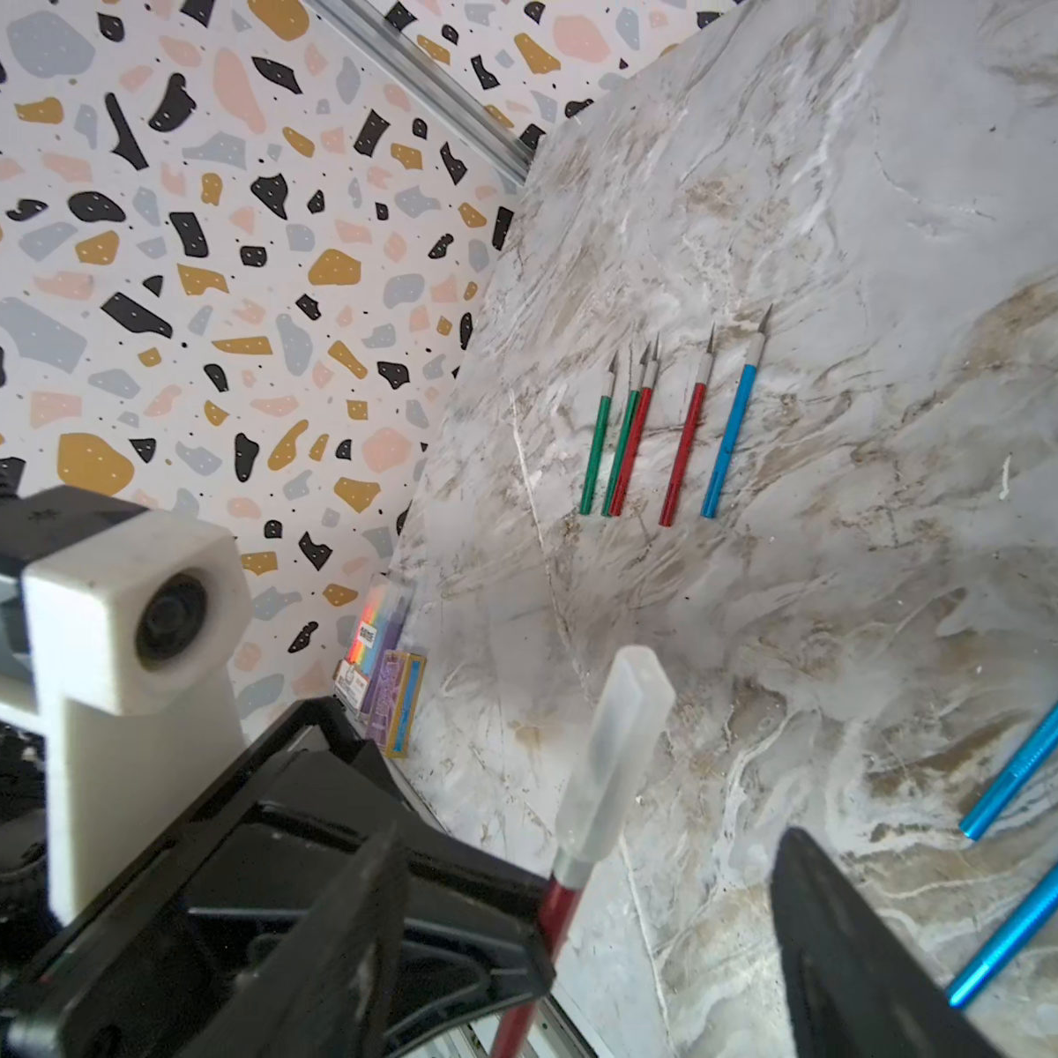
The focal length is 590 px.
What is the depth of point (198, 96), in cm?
61.7
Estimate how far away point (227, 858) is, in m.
0.136
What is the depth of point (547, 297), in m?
0.622
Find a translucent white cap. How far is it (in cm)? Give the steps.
Location: (639, 696)
Edges: (581, 757), (641, 779)
Span in the image = sqrt((641 - 581)^2 + (779 - 757)^2) = 64 px
True span ≈ 1.1 cm
Depth = focal length * true span / span in the image = 590 * 1.1 / 64 = 10.1 cm
